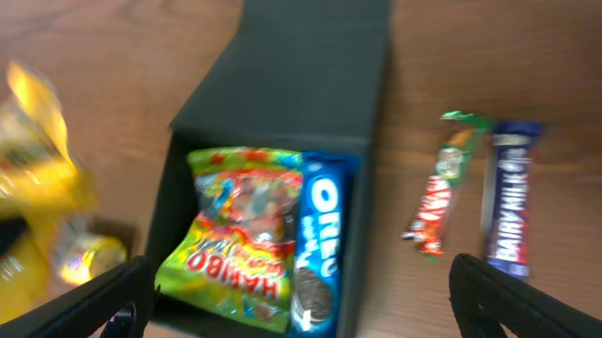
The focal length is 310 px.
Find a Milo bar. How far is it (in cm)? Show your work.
Location: (425, 231)
Edges: (418, 249), (468, 113)
Size in the image = sqrt((468 - 418)**2 + (249 - 113)**2) = 145 px
Actual size ~ 13.7 cm
Depth = focal length * actual size / size in the image = 310 * 13.7 / 145 = 29.3 cm
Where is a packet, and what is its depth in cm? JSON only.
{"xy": [224, 272], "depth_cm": 31.4}
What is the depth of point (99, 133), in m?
0.452
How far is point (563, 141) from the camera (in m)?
0.273
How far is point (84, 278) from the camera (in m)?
0.345
